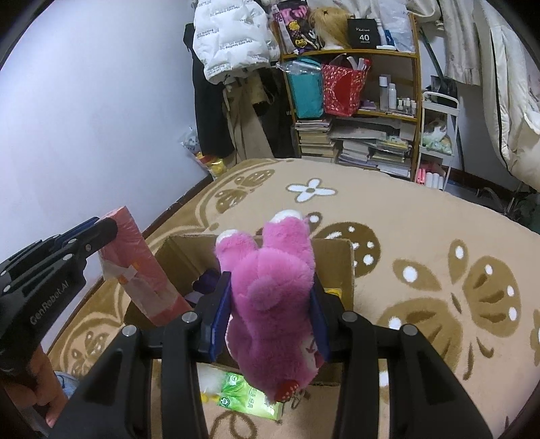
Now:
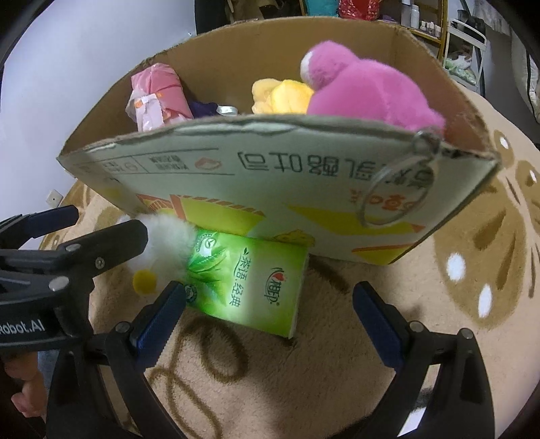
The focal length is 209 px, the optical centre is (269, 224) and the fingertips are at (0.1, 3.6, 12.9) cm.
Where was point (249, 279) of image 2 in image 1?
[256, 397]
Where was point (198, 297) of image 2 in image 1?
[230, 403]
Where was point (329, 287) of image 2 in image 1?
[299, 396]
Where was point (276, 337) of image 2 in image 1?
[271, 420]
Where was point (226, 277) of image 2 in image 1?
[245, 395]
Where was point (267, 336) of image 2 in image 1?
[267, 419]
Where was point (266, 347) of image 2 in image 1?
[266, 424]
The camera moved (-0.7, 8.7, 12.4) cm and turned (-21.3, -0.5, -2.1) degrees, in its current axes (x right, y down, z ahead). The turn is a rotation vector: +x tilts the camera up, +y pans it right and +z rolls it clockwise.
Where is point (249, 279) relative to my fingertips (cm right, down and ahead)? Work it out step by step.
In image 1: (256, 397)
Lens distortion: too large to triangulate
Depth ≈ 11.2 cm
Right of the camera ≈ -1.1 cm
Down from the camera ≈ 3.1 cm
Offset = (right, down, depth) − fingertips = (-1.1, 3.1, 11.2) − (0.1, 3.6, 12.9) = (-1.2, -0.5, -1.7) cm
Is that point where the fingertips would close? yes
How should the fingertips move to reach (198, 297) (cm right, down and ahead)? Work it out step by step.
In image 1: (230, 403)
Lens distortion: too large to triangulate
Depth ≈ 11.4 cm
Right of the camera ≈ -4.2 cm
Down from the camera ≈ 4.4 cm
Offset = (right, down, depth) − fingertips = (-4.2, 4.4, 11.4) − (0.1, 3.6, 12.9) = (-4.3, 0.8, -1.5) cm
Is that point where the fingertips would close? maybe
